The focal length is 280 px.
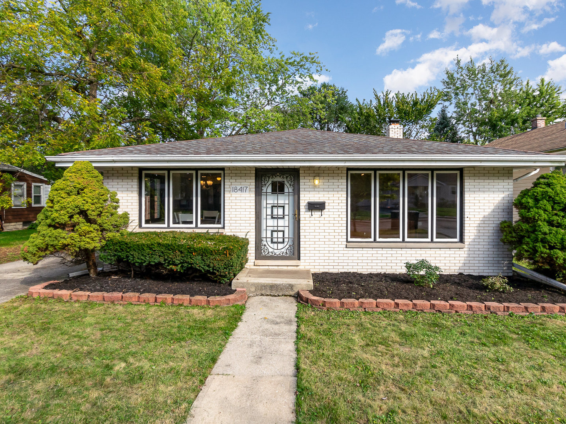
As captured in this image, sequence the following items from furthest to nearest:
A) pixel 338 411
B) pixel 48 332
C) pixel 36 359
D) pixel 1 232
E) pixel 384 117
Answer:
pixel 384 117
pixel 1 232
pixel 48 332
pixel 36 359
pixel 338 411

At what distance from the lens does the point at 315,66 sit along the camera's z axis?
63.7 ft

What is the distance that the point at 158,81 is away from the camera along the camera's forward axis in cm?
1240

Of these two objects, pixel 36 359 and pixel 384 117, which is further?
pixel 384 117

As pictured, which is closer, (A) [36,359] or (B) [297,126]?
(A) [36,359]

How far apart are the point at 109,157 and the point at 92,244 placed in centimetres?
191

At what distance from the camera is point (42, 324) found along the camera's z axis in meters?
4.25

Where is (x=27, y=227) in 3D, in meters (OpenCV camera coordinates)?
(-15.68, 0.95, 17.51)

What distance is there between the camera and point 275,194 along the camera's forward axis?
667 cm

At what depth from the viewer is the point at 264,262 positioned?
21.5 feet

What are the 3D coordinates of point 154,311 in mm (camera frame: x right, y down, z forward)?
(-2126, 1662, 4667)

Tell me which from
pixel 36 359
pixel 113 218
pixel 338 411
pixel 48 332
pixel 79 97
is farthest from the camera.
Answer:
pixel 79 97

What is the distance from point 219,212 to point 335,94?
88.9ft

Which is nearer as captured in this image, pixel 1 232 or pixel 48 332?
pixel 48 332

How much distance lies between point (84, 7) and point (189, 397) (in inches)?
597

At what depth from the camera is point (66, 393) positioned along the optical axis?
2726mm

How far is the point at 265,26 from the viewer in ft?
64.9

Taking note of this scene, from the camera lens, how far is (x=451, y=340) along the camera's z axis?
11.9 ft

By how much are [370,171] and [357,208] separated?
0.91 m

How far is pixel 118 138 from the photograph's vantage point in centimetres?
1178

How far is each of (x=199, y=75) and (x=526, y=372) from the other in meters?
16.9

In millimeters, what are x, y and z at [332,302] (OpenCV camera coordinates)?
(855, 1557, 4735)

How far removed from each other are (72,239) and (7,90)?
8.99m
